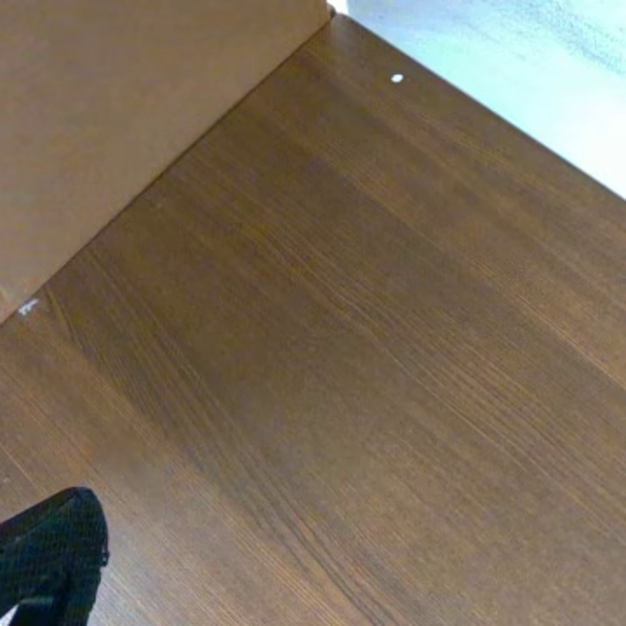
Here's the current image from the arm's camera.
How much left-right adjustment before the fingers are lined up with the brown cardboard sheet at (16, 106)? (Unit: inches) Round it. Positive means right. -10
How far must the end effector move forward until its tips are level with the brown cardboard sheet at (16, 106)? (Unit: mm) 344
